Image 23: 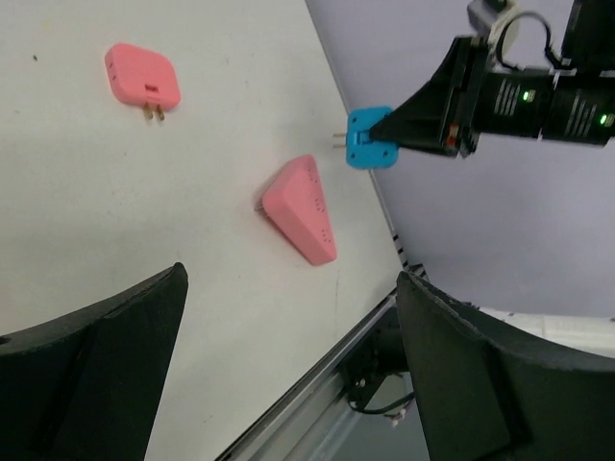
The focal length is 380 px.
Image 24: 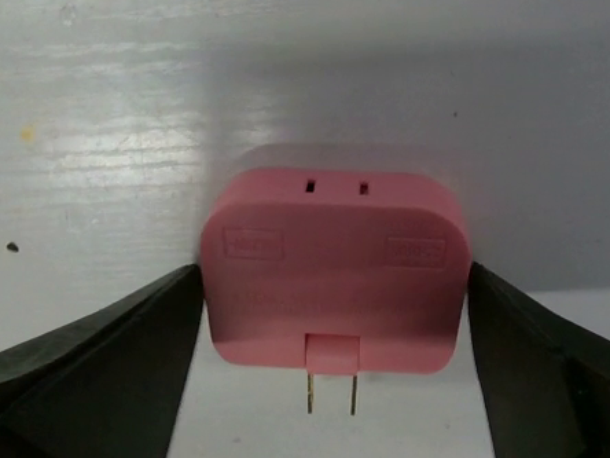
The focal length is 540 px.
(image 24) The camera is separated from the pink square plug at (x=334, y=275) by 5 in.
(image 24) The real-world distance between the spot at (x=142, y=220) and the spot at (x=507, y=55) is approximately 4 in.
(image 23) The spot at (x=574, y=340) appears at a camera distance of 16 in.
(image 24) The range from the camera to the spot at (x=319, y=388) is 7 in.
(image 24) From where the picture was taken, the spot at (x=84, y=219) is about 6 in away.
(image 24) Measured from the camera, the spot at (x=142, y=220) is 6 in away.
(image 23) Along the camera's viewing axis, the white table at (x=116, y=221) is 12 in out.
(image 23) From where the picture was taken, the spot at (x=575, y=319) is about 17 in away.
